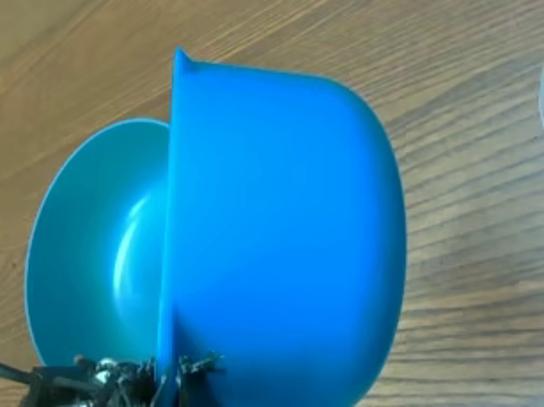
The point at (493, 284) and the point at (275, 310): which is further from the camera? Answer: The point at (493, 284).
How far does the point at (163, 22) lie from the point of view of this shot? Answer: 50.7 cm.
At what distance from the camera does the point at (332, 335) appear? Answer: 9.6 cm.
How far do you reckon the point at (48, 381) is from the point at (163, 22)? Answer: 35.9 cm.
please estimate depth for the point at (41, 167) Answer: 55.7 cm.
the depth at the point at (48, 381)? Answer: 24.2 cm.
